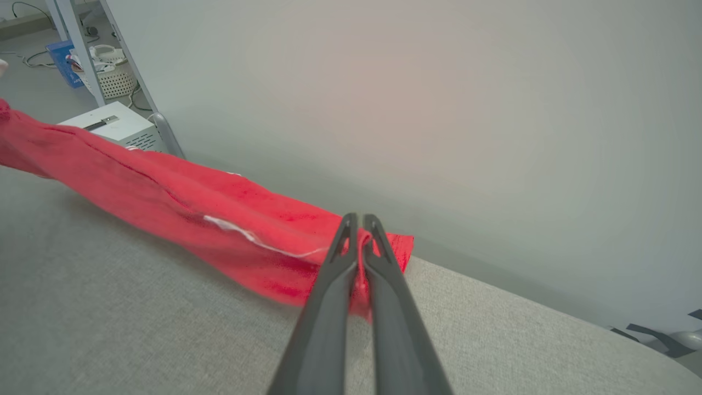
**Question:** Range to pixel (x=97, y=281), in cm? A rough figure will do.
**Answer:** It's about 25 centimetres away.

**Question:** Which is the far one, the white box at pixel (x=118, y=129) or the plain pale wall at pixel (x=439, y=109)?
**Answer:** The white box is further away.

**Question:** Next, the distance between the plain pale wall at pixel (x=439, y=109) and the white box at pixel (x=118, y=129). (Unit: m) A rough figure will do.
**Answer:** Around 0.94 metres, point to point.

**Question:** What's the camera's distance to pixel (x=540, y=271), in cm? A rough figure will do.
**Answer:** Maybe 43 centimetres.

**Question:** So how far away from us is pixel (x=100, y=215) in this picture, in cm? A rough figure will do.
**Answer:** Pixel (x=100, y=215) sits about 31 centimetres away.

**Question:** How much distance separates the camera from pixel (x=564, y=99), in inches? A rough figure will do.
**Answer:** I'd estimate 11 inches.

